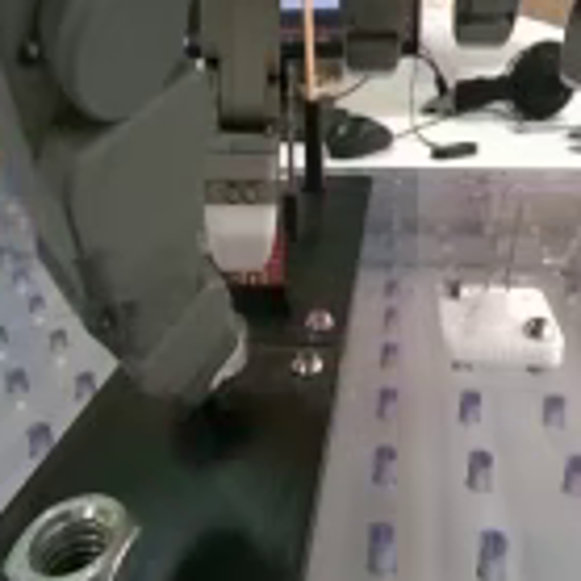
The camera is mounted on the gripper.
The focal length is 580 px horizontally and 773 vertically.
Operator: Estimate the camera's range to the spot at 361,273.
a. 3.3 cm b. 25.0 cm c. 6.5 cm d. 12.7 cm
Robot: b.
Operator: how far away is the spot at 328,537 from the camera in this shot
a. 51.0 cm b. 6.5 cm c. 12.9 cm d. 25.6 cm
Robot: c.
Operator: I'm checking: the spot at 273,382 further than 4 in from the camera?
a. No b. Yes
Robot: b.
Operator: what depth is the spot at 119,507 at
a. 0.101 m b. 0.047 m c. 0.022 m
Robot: a.
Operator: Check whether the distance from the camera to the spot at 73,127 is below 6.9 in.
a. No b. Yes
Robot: b.
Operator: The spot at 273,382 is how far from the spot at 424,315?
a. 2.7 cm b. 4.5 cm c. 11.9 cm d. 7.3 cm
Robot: d.
